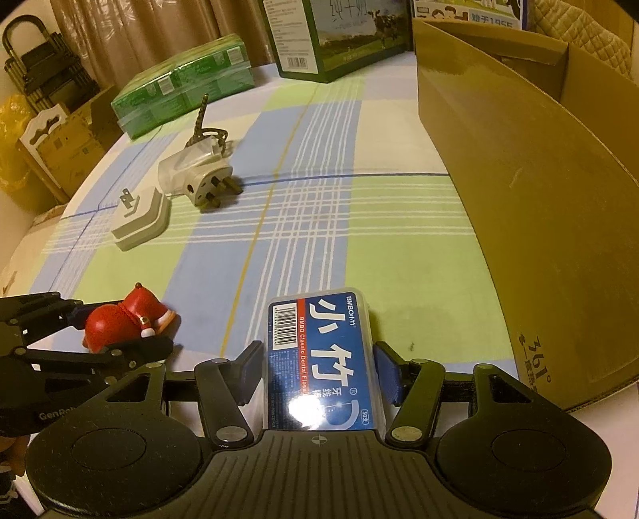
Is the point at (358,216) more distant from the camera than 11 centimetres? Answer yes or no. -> yes
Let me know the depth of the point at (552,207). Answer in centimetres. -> 9.4 centimetres
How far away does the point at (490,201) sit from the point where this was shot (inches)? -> 6.4 inches
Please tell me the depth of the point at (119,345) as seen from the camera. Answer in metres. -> 0.147 metres
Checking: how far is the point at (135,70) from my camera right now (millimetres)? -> 1141 millimetres
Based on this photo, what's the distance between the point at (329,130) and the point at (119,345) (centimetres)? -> 30.3 centimetres
